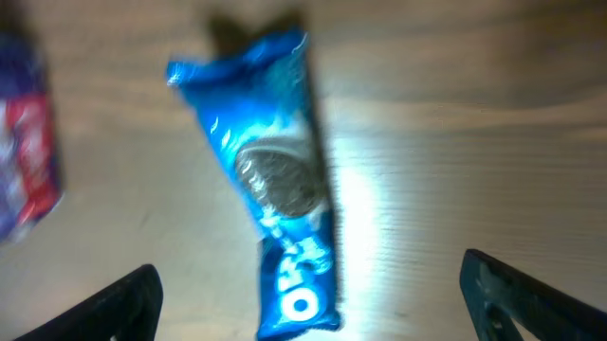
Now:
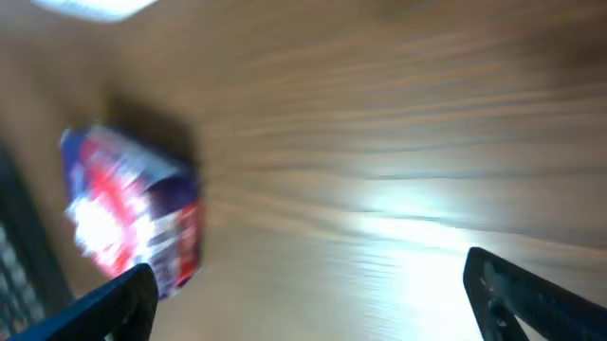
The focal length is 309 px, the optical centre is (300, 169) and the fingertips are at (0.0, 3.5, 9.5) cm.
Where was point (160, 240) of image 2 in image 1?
out of view
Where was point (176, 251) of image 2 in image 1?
[14, 170]
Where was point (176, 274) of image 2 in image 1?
[20, 203]
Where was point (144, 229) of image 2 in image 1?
out of view
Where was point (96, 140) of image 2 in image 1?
out of view
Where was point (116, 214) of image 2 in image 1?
out of view
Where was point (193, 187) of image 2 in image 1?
[32, 73]
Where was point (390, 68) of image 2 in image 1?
out of view
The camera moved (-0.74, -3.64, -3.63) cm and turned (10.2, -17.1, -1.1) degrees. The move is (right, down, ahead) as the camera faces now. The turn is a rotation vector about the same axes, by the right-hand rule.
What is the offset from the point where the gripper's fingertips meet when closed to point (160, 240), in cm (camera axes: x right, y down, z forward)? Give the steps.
Match in image 1: out of view, so can't triangulate
Depth ≈ 23.9 cm
Right of the camera ≈ -11.0 cm
Down from the camera ≈ 5.6 cm
Offset = (right, down, depth) − fingertips = (-11.0, 5.6, 23.9) − (0.0, 3.5, 9.5) = (-11.0, 2.1, 14.4) cm
If I closed now, would that point be between the fingertips? no
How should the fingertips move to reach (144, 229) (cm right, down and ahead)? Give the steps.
Match in image 1: out of view, so can't triangulate
Depth ≈ 23.0 cm
Right of the camera = (x − centre x) × depth ÷ focal length = (144 − 300) × 23.0 ÷ 309 = -11.6 cm
Down from the camera = (y − centre y) × depth ÷ focal length = (229 − 169) × 23.0 ÷ 309 = 4.5 cm
Offset = (right, down, depth) − fingertips = (-11.6, 4.5, 23.0) − (0.0, 3.5, 9.5) = (-11.6, 1.0, 13.5) cm
If I closed now, would that point be between the fingertips? no
